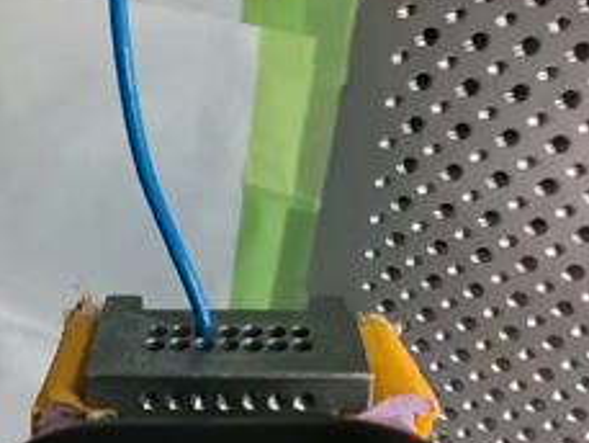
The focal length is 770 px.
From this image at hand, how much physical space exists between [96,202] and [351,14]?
188 mm

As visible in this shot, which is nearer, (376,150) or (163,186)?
(376,150)

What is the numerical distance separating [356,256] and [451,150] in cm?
7.5

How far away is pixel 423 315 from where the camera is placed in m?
0.408

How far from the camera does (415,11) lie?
33.5 cm

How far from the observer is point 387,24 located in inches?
13.39

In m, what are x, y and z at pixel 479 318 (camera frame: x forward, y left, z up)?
(0.395, -0.091, -0.048)

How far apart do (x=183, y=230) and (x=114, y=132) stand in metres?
0.066

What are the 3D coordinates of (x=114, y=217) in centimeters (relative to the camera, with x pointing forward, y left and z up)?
(44.2, 10.5, 0.2)

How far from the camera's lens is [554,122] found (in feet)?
1.117

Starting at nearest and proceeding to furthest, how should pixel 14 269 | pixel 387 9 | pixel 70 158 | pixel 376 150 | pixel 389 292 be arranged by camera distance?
pixel 387 9
pixel 376 150
pixel 389 292
pixel 70 158
pixel 14 269

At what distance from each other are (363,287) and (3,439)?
34.2 centimetres

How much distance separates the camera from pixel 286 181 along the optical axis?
1.278ft

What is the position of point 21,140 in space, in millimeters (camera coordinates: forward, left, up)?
(437, 158, 47)

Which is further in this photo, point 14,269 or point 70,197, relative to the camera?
point 14,269

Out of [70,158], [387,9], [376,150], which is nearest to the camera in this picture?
[387,9]

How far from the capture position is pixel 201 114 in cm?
38.8

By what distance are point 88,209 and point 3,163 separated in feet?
0.199

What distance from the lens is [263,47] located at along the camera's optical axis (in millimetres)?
361

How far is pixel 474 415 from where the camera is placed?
0.424 metres

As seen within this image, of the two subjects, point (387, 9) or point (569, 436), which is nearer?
point (387, 9)

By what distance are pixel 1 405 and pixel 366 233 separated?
340 millimetres

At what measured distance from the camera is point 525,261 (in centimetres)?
37.7
